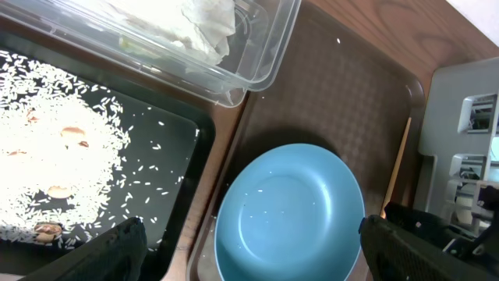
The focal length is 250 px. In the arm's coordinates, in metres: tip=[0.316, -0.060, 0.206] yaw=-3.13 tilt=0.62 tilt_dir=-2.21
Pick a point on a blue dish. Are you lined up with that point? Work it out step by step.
Blue dish: pixel (291, 211)
Going straight down, the gripper lands at: (177, 173)
Offset right in the picture ≈ 0.147 m
Offset up in the picture ≈ -0.054 m
Picture right, in the arm's axes = (cos(yaw), sin(yaw)) = (cos(-3.13), sin(-3.13)) = (-1.000, -0.012)
Picture up, in the arm's axes = (-sin(yaw), cos(yaw)) = (0.012, -1.000)
Move = offset right × picture right + offset up × picture up = 0.147 × (-1.000, -0.012) + (-0.054) × (0.012, -1.000) = (-0.148, 0.052) m
New position = tip + move = (0.316, -0.060) + (-0.148, 0.052) = (0.168, -0.008) m
Distance to move = √((-0.148)² + 0.052²) = 0.157 m
Lined up (within 0.02 m)? 0.157 ≥ 0.02, so no
